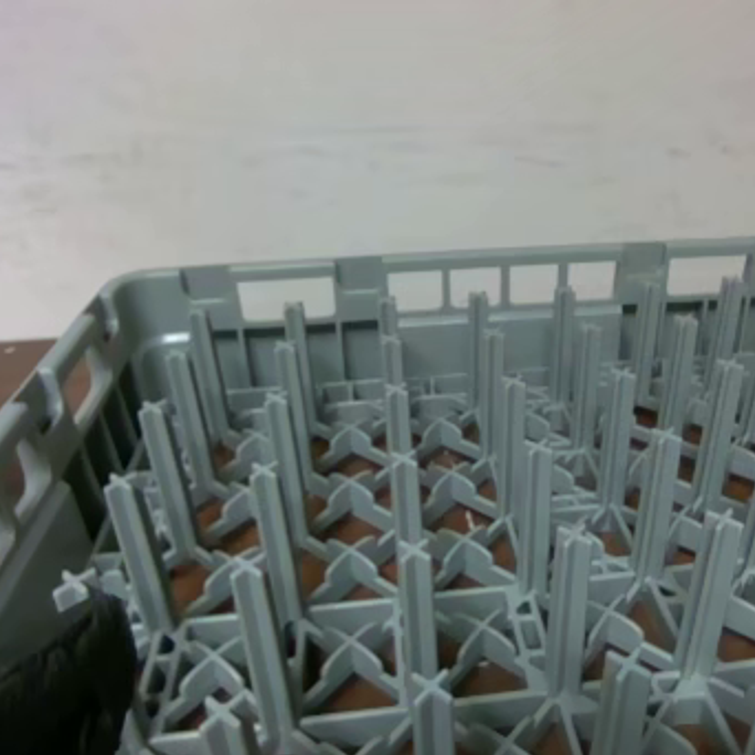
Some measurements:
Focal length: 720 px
[request] Give the along-axis distance from the fingertip plane to the grey rack at (436, 277). [inches]
[reply] Roughly 16.5 in ahead of the tips.
[request] How far must I translate sideways so my jaws align with the grey rack at (436, 277)? [inches]
[reply] Roughly 1.1 in left for the grey rack at (436, 277).
